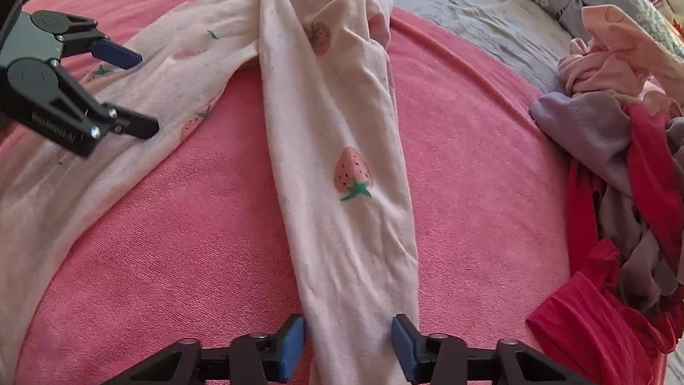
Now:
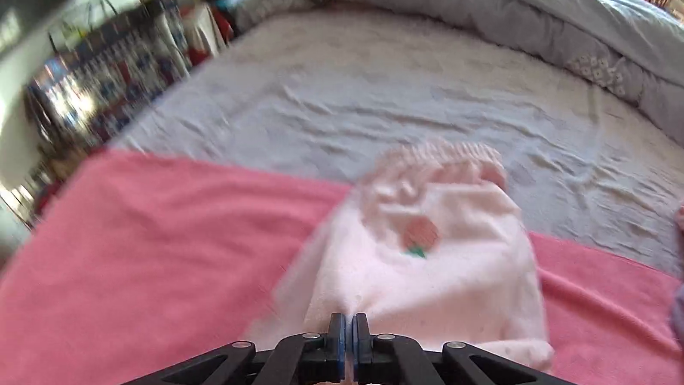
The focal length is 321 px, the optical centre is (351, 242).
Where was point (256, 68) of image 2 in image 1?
out of view
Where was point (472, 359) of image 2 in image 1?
on the gripper
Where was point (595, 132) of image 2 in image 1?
[495, 3]
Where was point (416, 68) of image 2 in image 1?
out of view
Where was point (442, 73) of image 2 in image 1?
out of view
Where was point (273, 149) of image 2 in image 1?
out of view
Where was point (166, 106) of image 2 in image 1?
out of view
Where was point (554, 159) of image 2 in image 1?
out of view
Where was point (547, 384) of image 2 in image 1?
on the gripper
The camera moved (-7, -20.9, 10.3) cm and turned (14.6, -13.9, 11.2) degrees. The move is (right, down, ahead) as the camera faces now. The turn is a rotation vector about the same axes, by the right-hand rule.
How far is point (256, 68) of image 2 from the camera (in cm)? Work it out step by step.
Same point in image 1: out of view, so can't triangulate
Depth ≈ 46.9 cm
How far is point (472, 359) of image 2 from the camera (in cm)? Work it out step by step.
Same point in image 1: it moves with the camera, so can't triangulate
Depth ≈ 8.0 cm
